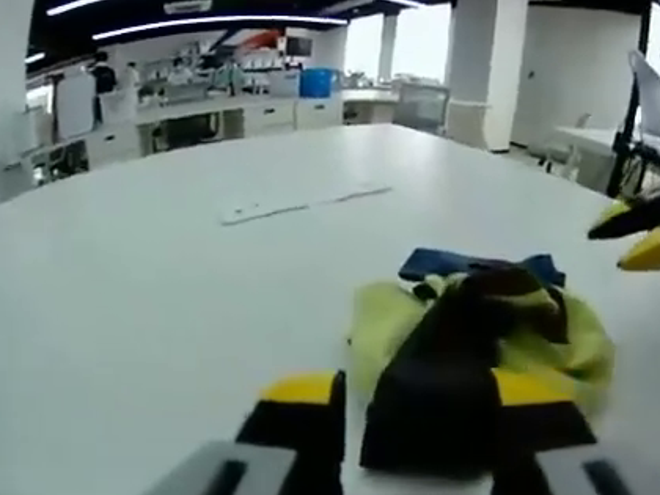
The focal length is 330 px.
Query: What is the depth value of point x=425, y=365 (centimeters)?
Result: 17.3
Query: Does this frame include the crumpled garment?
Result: Yep.
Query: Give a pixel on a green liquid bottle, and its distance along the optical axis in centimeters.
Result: Green liquid bottle not found.
